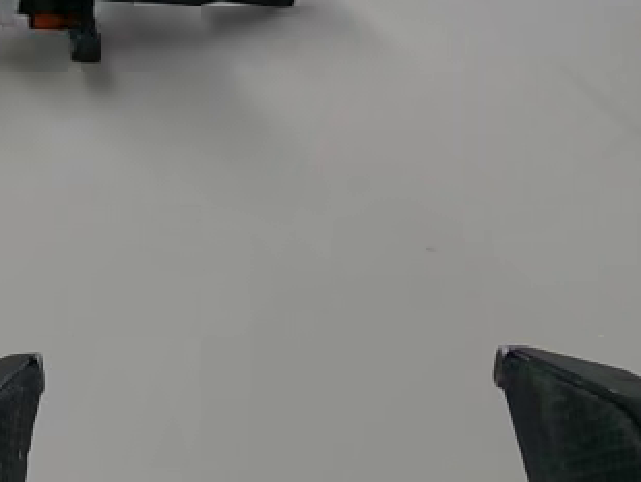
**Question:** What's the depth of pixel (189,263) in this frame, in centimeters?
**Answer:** 26.6 centimeters.

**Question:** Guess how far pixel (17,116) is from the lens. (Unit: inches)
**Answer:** 12.1 inches.

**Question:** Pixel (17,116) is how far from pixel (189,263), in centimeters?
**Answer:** 10.2 centimeters.

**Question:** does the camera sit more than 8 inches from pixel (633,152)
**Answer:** Yep.

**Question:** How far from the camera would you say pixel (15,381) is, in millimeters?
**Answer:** 88 millimeters.

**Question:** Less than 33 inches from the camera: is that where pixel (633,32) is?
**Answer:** Yep.

